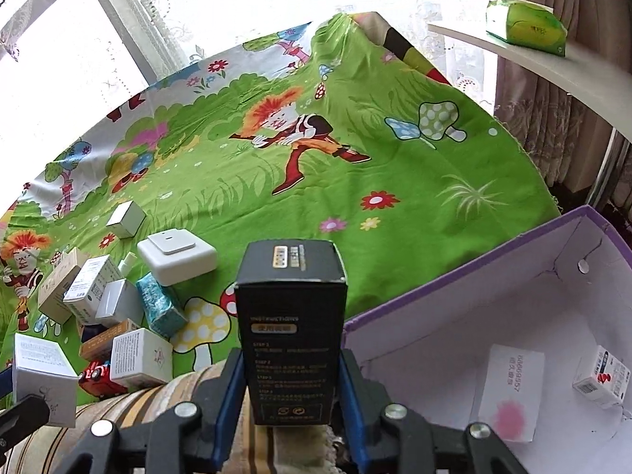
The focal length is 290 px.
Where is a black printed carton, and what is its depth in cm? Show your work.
Position in the image: (293, 335)
Edges: (239, 332), (342, 332)
Size in the image = 342 - 239 = 103 px
True size ≈ 3.7 cm
Distance = focal length · true size / size in the image = 290 · 3.7 / 103 = 10.4 cm
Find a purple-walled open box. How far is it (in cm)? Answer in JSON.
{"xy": [500, 279], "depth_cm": 22.3}
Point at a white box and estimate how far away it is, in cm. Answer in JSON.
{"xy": [510, 396], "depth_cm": 19.0}
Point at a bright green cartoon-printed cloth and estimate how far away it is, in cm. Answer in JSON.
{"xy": [382, 174], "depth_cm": 28.1}
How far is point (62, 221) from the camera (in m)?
0.49
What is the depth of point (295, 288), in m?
0.09
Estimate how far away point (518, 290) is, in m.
0.26
